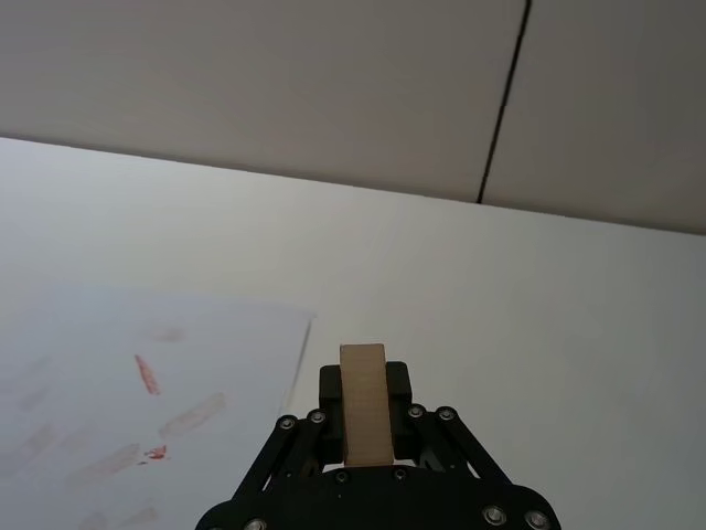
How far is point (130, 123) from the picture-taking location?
45.8cm

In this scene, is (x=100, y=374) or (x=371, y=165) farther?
(x=371, y=165)

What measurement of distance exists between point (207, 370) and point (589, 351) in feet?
0.90

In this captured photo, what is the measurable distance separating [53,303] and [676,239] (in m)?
0.53

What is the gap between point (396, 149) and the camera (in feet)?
1.35

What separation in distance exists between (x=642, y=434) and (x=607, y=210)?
0.21 metres

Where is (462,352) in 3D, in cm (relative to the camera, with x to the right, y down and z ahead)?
(8.0, 6.3, 31.4)

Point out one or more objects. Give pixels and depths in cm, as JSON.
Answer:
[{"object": "stamp", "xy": [364, 417], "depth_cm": 15.7}]

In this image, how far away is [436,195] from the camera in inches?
17.22

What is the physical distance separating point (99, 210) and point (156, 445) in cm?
25.3

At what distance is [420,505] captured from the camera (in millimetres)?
104

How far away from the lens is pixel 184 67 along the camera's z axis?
15.75 inches

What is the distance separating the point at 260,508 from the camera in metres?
0.10

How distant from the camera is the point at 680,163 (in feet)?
1.18

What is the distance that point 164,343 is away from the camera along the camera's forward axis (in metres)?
0.32

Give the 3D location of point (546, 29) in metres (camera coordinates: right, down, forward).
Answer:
(0.142, -0.172, 0.313)

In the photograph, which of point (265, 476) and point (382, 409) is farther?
point (382, 409)

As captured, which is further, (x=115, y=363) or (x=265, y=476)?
(x=115, y=363)
